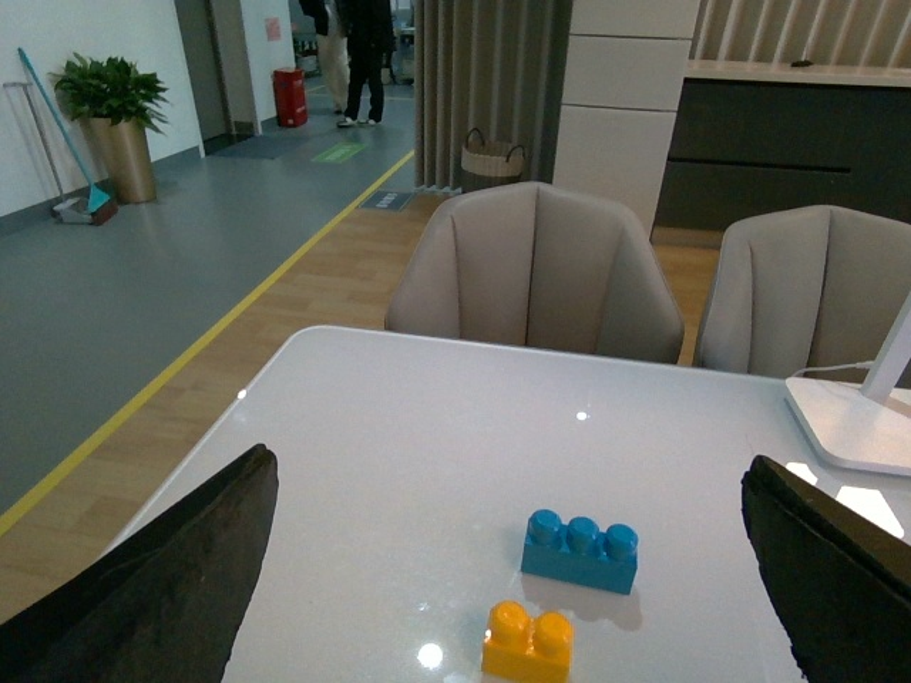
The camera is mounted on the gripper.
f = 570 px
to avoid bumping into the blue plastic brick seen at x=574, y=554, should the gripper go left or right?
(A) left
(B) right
A
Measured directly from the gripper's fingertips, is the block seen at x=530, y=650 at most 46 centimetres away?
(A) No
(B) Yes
B
